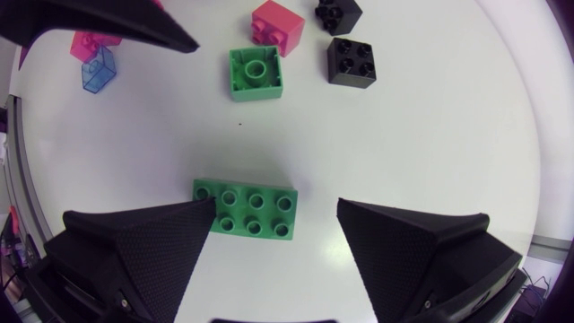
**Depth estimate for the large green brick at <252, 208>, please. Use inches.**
Depth: 4.5in.

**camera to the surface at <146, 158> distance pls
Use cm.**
It's 13.1cm away.

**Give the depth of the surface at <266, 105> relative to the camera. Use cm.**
Roughly 14.0cm from the viewpoint.

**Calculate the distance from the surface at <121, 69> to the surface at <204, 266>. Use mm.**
That's roughly 184mm.

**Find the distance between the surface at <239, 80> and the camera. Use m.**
Looks like 0.126m.

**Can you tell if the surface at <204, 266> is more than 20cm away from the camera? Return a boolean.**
False

